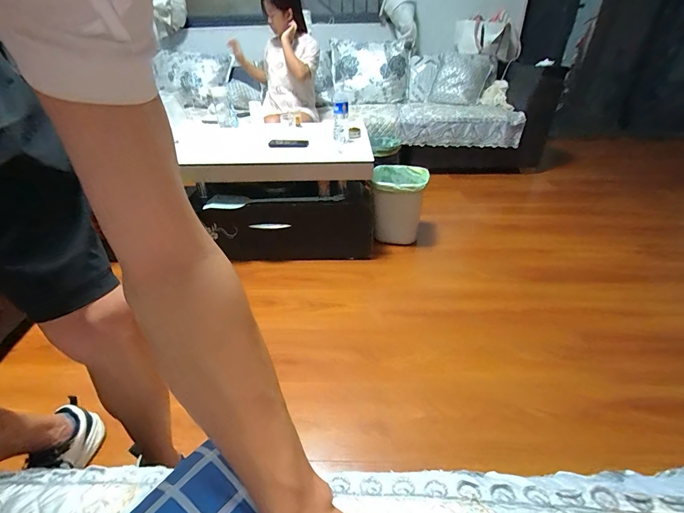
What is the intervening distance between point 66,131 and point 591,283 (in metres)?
1.561

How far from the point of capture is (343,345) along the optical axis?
1.021 meters

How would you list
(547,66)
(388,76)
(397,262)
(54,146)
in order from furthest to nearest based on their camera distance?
(388,76), (547,66), (397,262), (54,146)

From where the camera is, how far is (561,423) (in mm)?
780

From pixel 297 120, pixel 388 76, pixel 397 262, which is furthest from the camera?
pixel 388 76

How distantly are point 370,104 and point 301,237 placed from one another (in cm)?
131.7

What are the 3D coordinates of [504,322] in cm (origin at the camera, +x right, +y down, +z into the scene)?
(54.9, 22.3, 112.1)

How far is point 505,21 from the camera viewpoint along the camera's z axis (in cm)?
207.5

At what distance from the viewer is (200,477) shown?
26.7 cm

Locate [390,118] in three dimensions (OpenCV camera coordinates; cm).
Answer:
(29.0, -81.2, 195.8)

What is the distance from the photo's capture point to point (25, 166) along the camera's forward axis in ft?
1.134

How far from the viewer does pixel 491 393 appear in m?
0.837

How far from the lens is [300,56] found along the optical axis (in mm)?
1812

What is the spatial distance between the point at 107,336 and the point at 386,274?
102.7 cm

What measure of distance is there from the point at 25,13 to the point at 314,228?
1.167 meters

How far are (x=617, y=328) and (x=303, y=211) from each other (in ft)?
3.775

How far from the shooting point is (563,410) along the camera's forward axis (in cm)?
81.6

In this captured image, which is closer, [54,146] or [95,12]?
[95,12]

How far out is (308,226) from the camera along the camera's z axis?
4.415ft

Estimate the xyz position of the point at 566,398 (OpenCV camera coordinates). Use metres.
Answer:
(0.576, 0.364, 0.850)

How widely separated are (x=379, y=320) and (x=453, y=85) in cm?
177.1

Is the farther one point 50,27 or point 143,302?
point 143,302

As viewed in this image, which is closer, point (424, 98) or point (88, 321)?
point (88, 321)
